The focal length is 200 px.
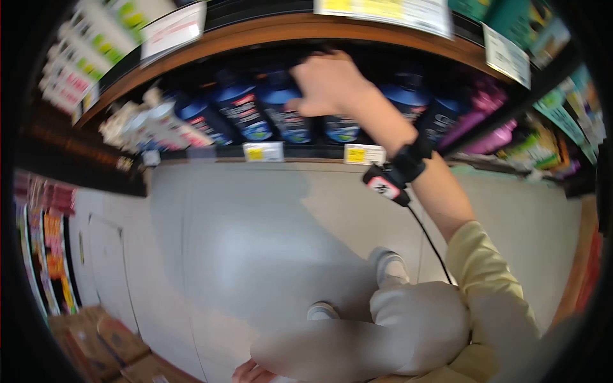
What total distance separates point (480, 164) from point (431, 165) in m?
0.393

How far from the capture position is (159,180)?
59.1 centimetres

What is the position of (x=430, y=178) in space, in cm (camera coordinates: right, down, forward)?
(12.9, -1.0, 18.6)

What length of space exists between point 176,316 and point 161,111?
0.761 metres

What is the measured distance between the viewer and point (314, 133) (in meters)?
0.447

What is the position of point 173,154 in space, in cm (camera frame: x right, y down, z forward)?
(-47.0, -11.2, 53.2)

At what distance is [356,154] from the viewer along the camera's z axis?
0.438m

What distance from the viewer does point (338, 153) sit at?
502 mm

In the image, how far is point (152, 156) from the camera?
483 millimetres

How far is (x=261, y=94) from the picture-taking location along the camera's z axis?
29.5 cm

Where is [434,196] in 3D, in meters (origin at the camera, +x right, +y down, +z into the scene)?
(0.137, 0.010, 0.191)

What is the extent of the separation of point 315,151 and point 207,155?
29.3 centimetres

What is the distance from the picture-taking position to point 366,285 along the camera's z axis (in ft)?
1.627

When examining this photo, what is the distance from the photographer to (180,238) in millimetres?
572

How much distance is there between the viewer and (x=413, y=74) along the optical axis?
0.221 meters
